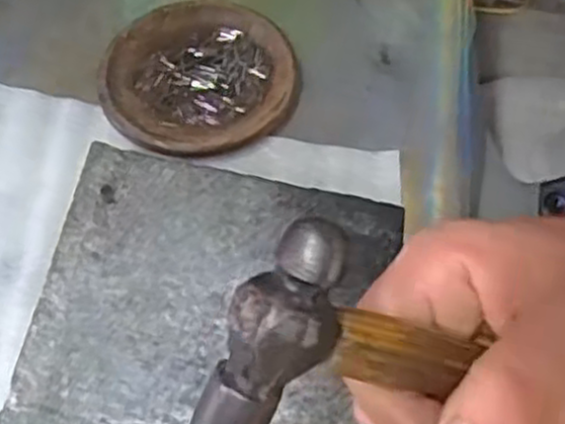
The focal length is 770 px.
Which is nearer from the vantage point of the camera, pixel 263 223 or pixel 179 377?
pixel 179 377

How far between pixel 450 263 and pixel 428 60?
277 millimetres

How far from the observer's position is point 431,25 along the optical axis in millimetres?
493

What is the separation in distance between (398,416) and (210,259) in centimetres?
14.0

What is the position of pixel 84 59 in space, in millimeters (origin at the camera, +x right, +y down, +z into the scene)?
(-124, -95, 467)

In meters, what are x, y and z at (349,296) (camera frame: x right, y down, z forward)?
(0.028, 0.036, 0.338)

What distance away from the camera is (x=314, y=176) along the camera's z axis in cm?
43.2

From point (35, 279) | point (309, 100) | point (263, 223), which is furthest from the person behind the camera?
point (309, 100)

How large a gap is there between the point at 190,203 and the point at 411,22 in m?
0.222

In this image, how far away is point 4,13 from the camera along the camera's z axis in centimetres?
48.4

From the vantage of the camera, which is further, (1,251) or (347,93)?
(347,93)

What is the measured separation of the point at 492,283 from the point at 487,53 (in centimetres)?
101.0

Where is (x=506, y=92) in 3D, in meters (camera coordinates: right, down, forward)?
(0.317, -0.172, 1.119)

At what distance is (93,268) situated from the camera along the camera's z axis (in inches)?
13.06

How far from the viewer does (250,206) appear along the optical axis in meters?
0.354

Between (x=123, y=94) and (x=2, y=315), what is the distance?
144mm

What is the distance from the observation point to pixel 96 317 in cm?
32.2

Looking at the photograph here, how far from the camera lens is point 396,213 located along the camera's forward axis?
361 mm

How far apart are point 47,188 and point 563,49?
1.005 metres

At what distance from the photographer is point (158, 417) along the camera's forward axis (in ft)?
1.002

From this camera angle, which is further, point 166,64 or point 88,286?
point 166,64

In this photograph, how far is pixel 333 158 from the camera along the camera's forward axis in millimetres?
438

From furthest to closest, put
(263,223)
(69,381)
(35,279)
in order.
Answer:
(35,279) → (263,223) → (69,381)
